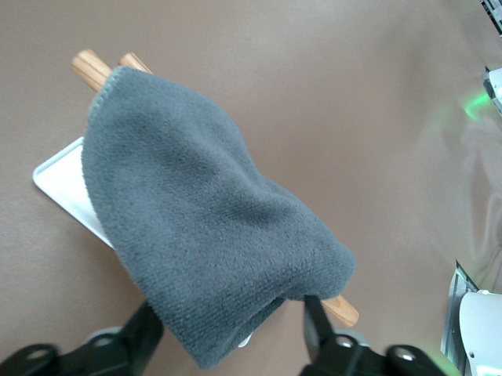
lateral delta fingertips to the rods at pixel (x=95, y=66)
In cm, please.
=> 7.3 left
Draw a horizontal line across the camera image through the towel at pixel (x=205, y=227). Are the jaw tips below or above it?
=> below
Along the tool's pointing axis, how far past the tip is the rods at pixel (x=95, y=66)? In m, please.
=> 0.006
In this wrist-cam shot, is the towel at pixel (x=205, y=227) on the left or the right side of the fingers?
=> left
